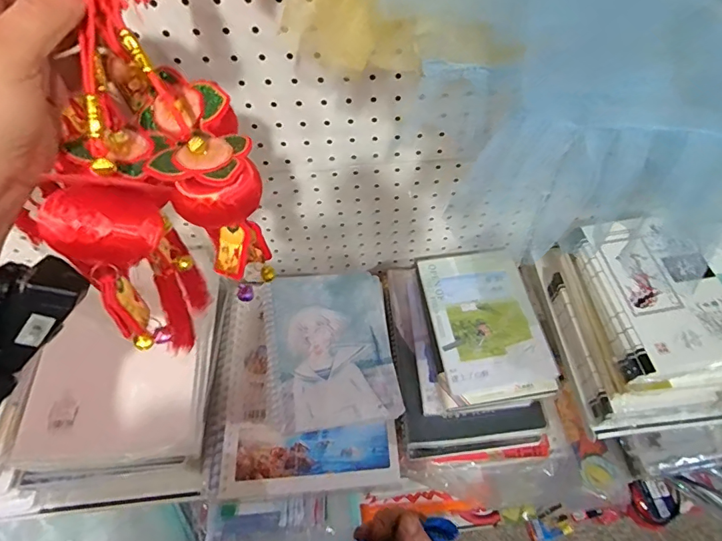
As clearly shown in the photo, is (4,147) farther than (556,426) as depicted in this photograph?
No

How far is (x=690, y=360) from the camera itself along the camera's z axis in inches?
17.70

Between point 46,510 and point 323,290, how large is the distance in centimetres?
43.1

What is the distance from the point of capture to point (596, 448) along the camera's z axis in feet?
2.55

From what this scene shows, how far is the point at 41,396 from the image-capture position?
0.55 meters

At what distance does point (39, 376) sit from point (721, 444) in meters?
0.99

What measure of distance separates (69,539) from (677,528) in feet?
4.51

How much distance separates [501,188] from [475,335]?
19.4 cm

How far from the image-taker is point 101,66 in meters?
0.26

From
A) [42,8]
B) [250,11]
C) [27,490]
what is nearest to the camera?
[42,8]

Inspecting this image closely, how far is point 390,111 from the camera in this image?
0.47 metres

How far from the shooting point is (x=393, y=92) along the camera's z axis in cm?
45.6

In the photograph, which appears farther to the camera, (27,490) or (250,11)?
(27,490)

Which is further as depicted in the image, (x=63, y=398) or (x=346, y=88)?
(x=63, y=398)

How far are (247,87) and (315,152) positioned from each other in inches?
3.92

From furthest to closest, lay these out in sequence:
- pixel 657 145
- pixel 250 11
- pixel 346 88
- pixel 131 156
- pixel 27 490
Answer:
pixel 27 490
pixel 657 145
pixel 346 88
pixel 250 11
pixel 131 156

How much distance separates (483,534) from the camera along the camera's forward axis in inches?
46.14

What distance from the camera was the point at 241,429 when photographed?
581 millimetres

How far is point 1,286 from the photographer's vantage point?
272 millimetres

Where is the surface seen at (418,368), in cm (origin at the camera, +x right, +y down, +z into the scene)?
(7.7, 13.0, 60.0)

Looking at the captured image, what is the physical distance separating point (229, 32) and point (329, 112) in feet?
0.37

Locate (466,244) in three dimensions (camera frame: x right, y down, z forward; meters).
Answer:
(0.160, -0.040, 0.677)

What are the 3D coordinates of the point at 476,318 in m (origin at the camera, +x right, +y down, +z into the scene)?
(0.154, 0.064, 0.595)
